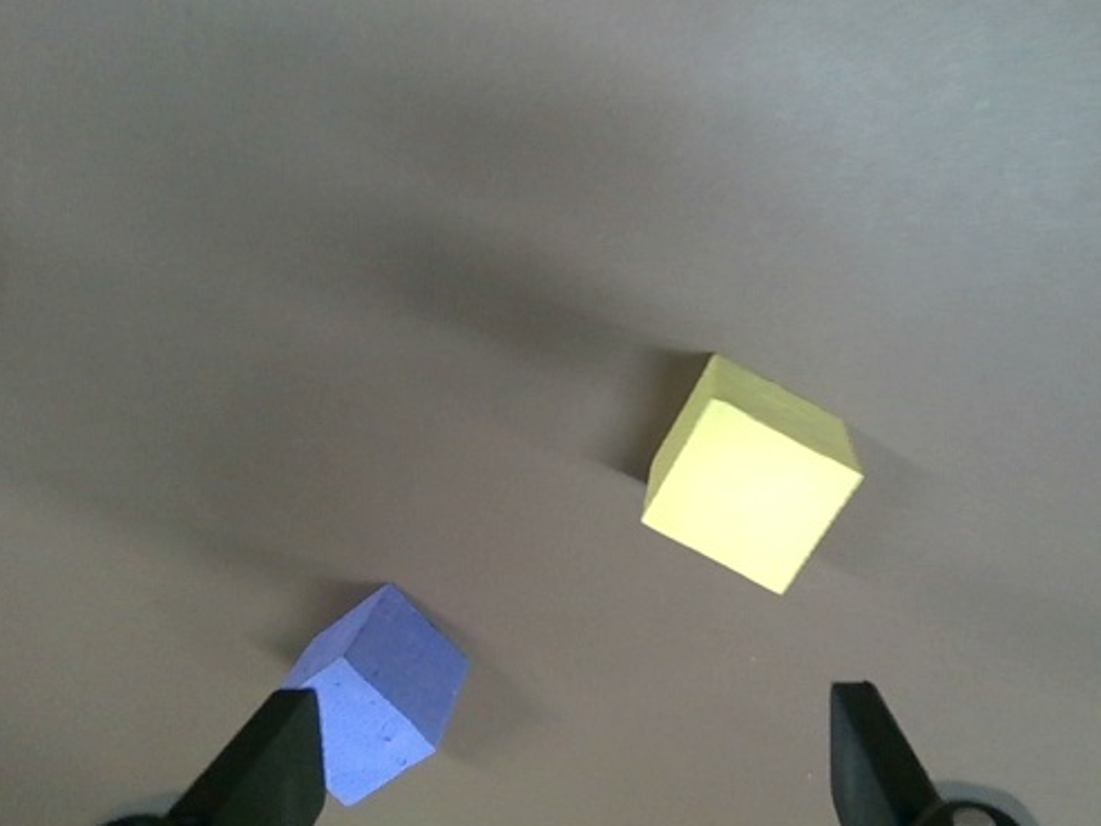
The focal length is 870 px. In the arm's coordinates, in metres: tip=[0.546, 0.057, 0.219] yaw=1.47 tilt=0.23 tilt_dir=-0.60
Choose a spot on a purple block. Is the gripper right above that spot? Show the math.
Purple block: at (385, 673)
Spot straight below the gripper: (660, 361)
Offset right in the image: about -0.119 m
Offset up in the image: about -0.133 m
Image right, in the arm's axes = (cos(yaw), sin(yaw)) = (cos(1.47), sin(1.47)) = (0.101, 0.995)
Image up, in the arm's axes = (-sin(yaw), cos(yaw)) = (-0.995, 0.101)
Move = offset right * image right + offset up * image up = -0.119 * (0.101, 0.995) + (-0.133) * (-0.995, 0.101) = (0.120, -0.132) m
Target = tip + move = (0.546, 0.057) + (0.120, -0.132) = (0.666, -0.075) m
Distance to move = sqrt(0.120^2 + (-0.132)^2) = 0.178 m
Lined up (within 0.02 m)? 0.178 >= 0.02, so no
